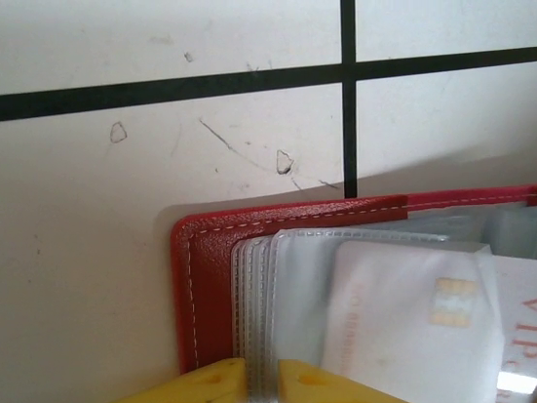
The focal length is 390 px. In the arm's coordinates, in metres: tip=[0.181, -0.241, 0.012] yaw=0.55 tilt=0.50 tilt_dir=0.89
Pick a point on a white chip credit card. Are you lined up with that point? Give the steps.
White chip credit card: at (413, 332)
Spot straight below the gripper: (260, 377)
Error right in the picture ≈ 0.031 m
Error up in the picture ≈ 0.013 m
Picture right, in the arm's axes = (cos(yaw), sin(yaw)) = (cos(0.55), sin(0.55)) = (0.853, 0.523)
Picture up, in the arm's axes = (-sin(yaw), cos(yaw)) = (-0.523, 0.853)
Move = error right × picture right + error up × picture up = 0.031 × (0.853, 0.523) + 0.013 × (-0.523, 0.853) = (0.020, 0.027) m
New position = tip + move = (0.181, -0.241) + (0.020, 0.027) = (0.201, -0.214) m
Distance to move = √(0.020² + 0.027²) = 0.034 m
Lined up (within 0.02 m)? 0.034 ≥ 0.02, so no
